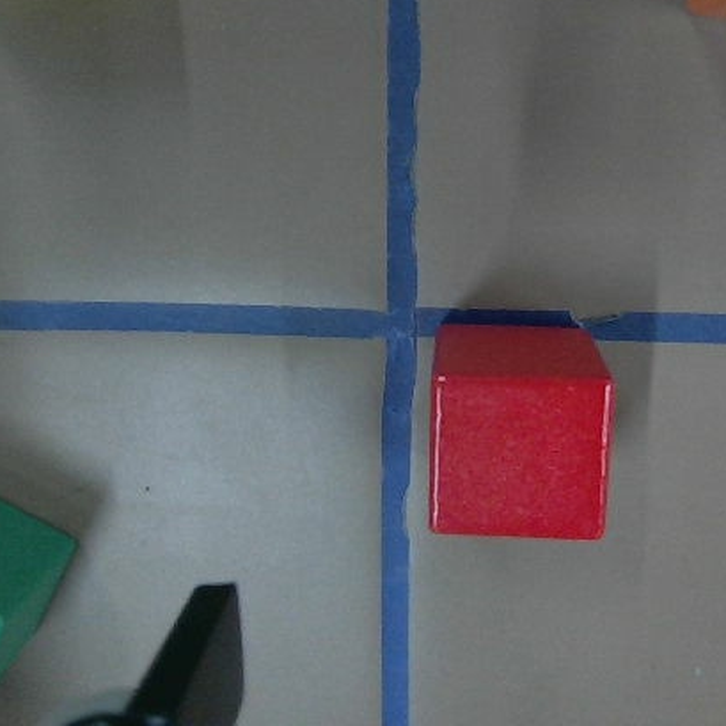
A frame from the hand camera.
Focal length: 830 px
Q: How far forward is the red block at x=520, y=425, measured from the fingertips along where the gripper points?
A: 0.064 m
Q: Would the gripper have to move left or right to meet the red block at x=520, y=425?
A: right
